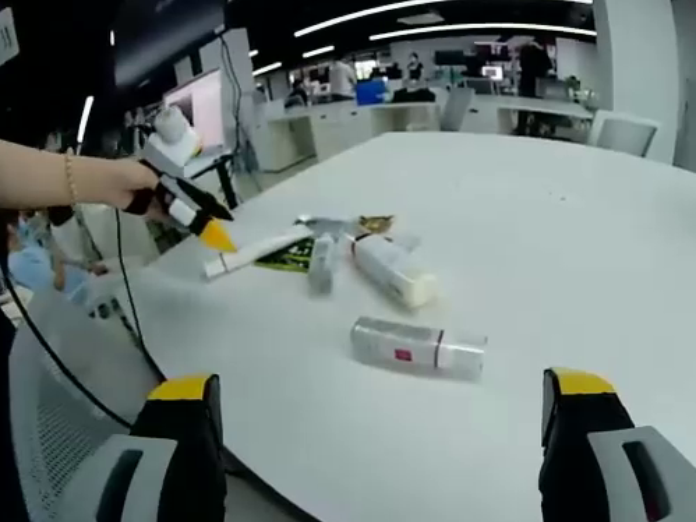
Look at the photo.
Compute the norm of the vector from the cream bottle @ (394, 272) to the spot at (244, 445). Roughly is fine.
23 cm
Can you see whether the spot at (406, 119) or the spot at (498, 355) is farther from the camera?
the spot at (406, 119)
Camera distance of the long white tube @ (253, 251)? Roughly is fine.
46 cm
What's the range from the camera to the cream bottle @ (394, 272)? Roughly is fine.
32 cm
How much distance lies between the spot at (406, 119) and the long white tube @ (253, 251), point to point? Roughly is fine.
277 cm
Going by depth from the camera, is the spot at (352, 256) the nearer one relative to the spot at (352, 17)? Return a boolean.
true
